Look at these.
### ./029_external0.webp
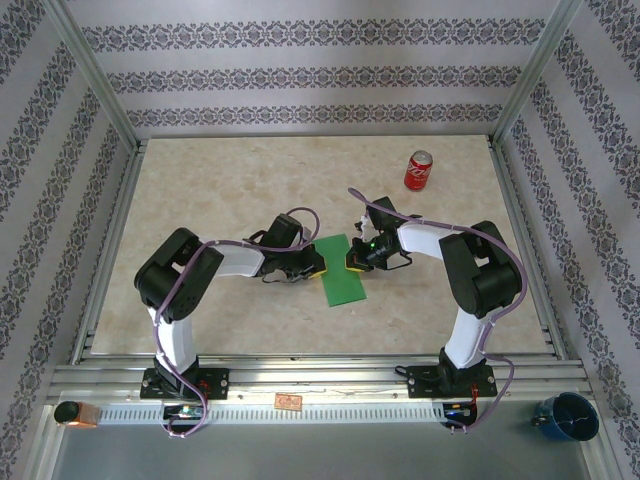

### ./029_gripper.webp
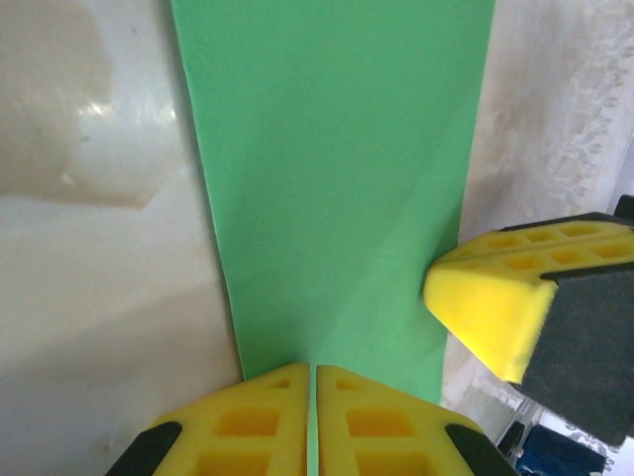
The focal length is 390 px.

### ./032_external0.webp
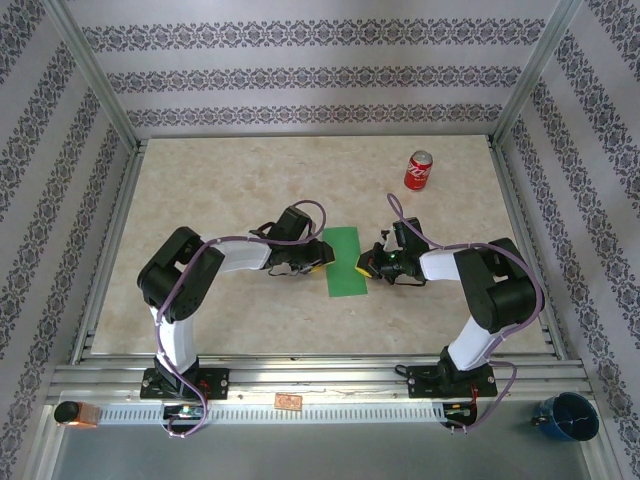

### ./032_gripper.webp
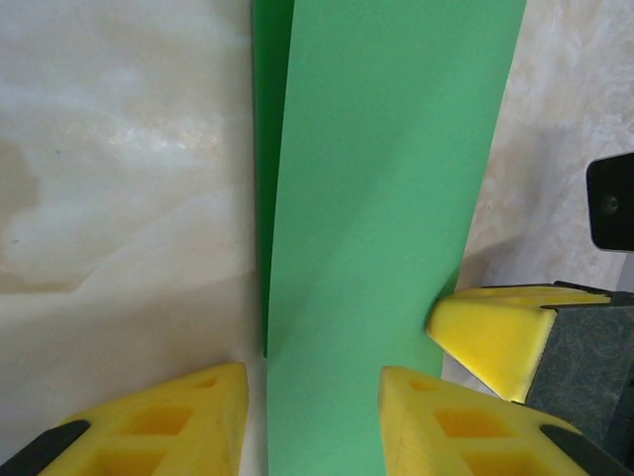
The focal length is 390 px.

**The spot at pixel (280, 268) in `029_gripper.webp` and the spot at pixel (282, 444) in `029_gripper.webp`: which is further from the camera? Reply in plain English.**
The spot at pixel (280, 268) in `029_gripper.webp` is more distant.

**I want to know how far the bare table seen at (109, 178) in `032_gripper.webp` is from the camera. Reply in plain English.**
Its depth is about 6.4 cm.

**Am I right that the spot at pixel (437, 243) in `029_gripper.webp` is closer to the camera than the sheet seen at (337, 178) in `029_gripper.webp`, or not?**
No

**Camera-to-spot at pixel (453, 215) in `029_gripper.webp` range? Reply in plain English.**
Estimated at 13.6 cm.

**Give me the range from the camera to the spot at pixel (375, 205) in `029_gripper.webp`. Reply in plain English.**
It's roughly 9.9 cm from the lens.

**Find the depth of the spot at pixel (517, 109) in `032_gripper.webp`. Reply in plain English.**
15.9 cm, roughly.

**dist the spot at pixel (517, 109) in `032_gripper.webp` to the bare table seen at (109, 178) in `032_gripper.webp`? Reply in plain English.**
It's about 15.8 cm.

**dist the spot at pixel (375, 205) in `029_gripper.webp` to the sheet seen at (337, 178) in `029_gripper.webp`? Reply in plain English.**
Roughly 1.8 cm in a straight line.

